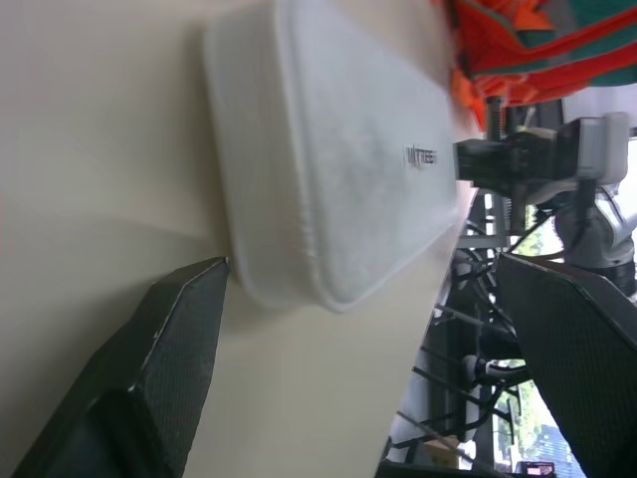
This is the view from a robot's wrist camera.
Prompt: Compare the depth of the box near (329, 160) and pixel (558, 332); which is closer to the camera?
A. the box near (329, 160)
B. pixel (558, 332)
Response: B. pixel (558, 332)

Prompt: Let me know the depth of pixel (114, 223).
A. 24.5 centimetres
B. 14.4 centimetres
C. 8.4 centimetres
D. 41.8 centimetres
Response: C. 8.4 centimetres

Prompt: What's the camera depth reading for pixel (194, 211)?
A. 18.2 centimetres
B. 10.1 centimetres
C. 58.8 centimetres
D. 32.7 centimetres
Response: B. 10.1 centimetres

